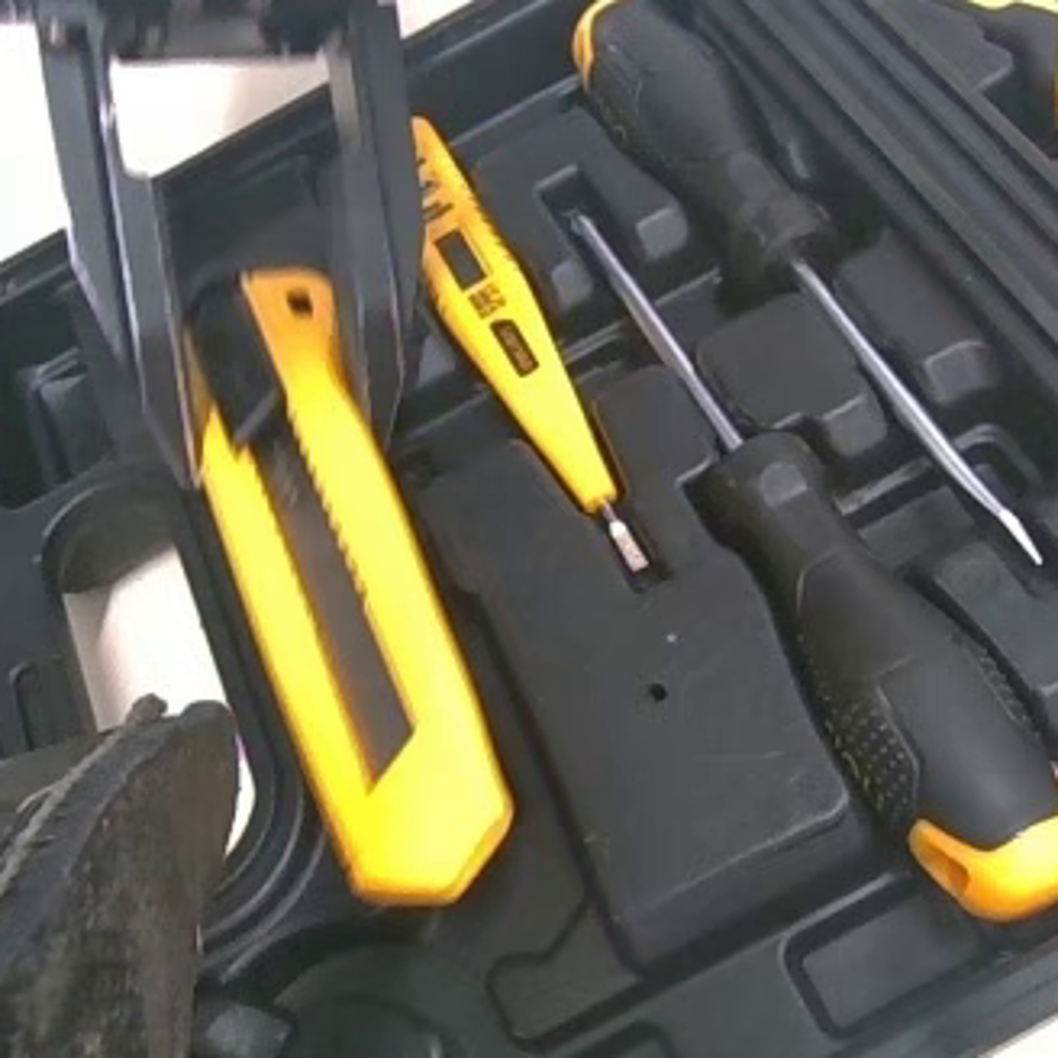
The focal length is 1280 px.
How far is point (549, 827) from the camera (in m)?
0.20
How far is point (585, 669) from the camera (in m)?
0.20
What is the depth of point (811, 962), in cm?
18.4
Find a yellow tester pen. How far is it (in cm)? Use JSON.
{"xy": [491, 295], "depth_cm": 24.3}
